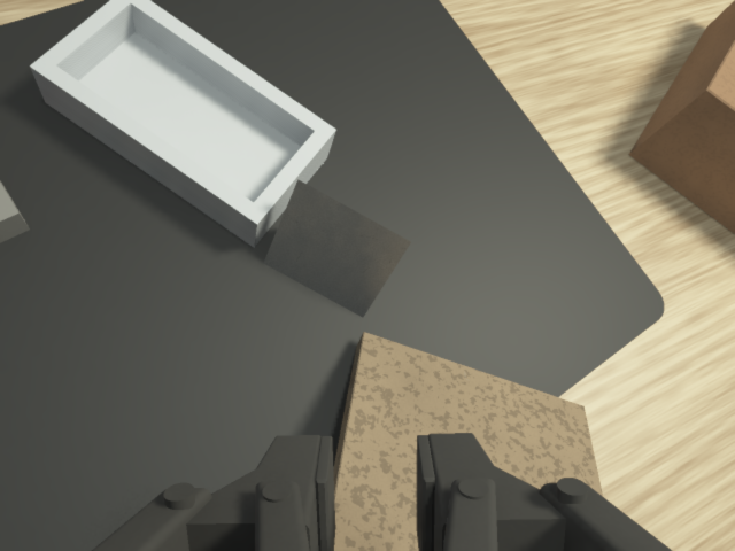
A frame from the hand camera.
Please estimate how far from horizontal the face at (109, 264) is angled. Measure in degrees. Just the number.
0

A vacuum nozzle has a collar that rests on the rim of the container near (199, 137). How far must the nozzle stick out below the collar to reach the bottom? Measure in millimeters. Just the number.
20

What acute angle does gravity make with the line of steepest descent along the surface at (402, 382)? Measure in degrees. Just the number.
61

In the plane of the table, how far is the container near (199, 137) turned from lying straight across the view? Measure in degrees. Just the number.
33

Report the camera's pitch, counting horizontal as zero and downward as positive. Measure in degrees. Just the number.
66

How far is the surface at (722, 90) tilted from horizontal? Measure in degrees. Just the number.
0

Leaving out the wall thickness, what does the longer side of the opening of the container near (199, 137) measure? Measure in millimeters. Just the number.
108

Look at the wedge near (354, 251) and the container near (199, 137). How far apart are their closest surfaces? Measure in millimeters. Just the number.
6

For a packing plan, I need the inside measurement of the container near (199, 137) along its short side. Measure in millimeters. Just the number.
49

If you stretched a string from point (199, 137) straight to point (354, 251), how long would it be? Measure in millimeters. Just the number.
100

